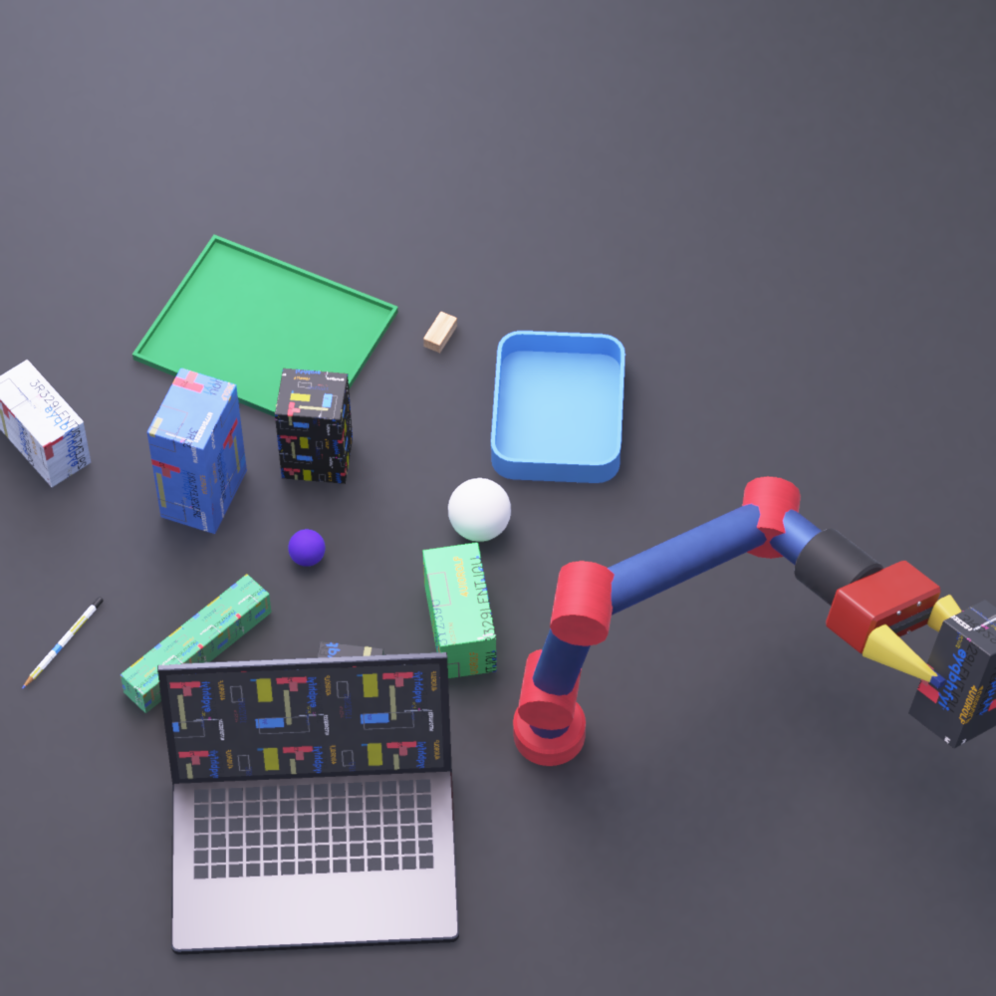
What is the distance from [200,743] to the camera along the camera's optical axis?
12.079ft

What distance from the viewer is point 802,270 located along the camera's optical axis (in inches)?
162.92

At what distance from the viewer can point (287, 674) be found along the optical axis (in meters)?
3.608

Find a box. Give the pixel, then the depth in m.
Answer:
[198,638], 3.799 m

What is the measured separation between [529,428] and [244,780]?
580mm

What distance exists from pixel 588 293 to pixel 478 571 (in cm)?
47.7

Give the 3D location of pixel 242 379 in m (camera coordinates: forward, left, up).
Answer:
(4.048, 0.309, 0.143)

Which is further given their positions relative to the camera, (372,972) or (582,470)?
(582,470)

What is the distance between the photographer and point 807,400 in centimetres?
402.8

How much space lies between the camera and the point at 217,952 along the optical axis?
11.887 feet

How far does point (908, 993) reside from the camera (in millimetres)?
3594

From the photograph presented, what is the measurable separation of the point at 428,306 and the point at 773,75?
0.575 m

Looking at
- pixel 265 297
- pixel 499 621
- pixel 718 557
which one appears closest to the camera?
pixel 718 557

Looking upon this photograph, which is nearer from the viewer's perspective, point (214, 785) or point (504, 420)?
point (214, 785)

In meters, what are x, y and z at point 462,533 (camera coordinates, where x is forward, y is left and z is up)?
(3.886, 0.041, -0.041)

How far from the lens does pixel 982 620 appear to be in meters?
3.490

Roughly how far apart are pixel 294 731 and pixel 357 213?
80.4cm

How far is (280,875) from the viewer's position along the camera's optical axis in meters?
3.664
